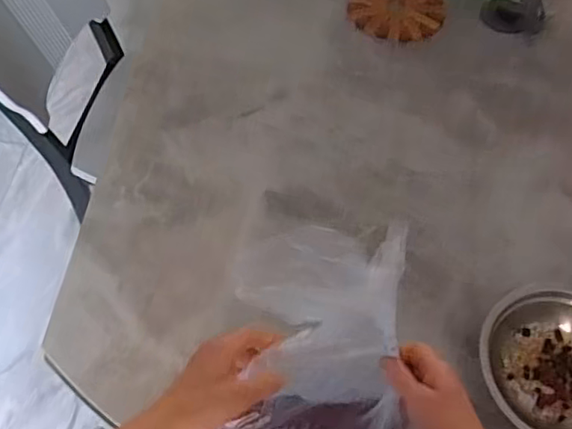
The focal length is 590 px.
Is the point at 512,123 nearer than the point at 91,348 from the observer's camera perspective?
No

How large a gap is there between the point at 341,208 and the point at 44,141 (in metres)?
0.644

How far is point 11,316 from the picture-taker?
145.8 centimetres

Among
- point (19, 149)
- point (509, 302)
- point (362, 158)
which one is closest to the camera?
point (509, 302)

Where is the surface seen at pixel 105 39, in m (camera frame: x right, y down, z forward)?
(-0.398, -0.384, 1.302)

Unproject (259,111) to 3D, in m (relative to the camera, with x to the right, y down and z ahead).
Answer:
(-0.039, -0.152, 0.877)

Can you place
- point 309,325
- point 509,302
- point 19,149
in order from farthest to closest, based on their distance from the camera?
point 19,149 > point 509,302 > point 309,325

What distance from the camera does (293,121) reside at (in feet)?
2.849

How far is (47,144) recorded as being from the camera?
1.137 m

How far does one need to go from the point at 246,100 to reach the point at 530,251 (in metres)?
0.451

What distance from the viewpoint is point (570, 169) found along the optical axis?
0.822 metres

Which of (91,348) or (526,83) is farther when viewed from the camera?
(526,83)

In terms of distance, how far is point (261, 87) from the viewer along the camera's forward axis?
90.2 centimetres

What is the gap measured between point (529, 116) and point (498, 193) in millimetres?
149

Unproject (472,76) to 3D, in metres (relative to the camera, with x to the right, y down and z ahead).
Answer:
(0.287, -0.212, 0.912)

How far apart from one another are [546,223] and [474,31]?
1.144 feet

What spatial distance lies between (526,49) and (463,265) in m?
0.420

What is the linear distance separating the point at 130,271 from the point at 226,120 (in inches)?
10.46

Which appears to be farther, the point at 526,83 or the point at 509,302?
the point at 526,83

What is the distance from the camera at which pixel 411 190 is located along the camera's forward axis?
0.790 meters

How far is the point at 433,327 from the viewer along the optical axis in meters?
0.717

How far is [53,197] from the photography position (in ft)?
5.317

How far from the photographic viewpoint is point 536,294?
25.65 inches
